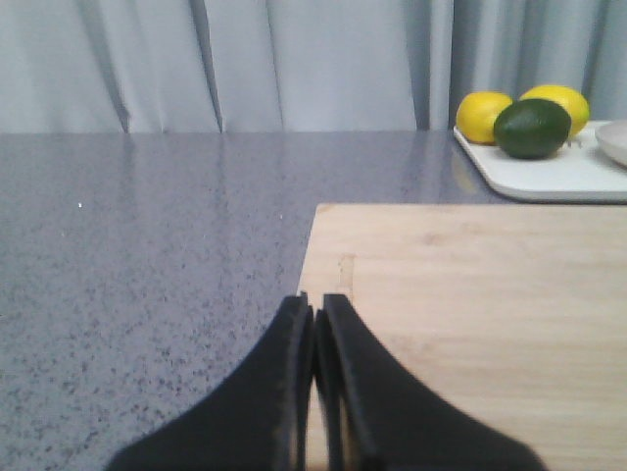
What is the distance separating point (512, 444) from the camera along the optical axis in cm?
6.1

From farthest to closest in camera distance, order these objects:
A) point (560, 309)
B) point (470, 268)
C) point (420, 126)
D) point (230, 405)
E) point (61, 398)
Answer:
point (420, 126), point (470, 268), point (560, 309), point (61, 398), point (230, 405)

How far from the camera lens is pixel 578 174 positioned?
1.539 feet

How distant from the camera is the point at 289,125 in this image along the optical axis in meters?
0.689

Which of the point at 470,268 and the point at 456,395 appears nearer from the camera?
the point at 456,395

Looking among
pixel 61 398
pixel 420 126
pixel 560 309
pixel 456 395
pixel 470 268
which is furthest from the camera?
pixel 420 126

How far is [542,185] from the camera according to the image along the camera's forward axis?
439 millimetres

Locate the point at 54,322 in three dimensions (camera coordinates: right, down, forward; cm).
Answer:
(-14.5, 6.1, 27.1)

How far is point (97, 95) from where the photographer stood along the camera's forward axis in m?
0.680

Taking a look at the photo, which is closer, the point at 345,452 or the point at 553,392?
the point at 345,452

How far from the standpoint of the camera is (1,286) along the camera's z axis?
310mm

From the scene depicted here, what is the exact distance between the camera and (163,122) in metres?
0.691

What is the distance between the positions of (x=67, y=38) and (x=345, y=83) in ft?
1.240

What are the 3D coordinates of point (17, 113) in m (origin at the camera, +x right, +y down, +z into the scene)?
(-0.426, -0.144, 0.694)

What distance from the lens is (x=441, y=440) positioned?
0.202 ft

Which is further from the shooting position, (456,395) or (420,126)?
(420,126)

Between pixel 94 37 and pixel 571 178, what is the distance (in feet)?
1.982

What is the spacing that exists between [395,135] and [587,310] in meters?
0.437

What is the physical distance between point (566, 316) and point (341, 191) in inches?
9.76

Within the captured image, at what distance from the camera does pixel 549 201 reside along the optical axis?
41.1 centimetres

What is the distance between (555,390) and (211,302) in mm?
182

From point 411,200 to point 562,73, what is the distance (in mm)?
382

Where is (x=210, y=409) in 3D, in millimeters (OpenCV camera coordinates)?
(-15, 28, 69)
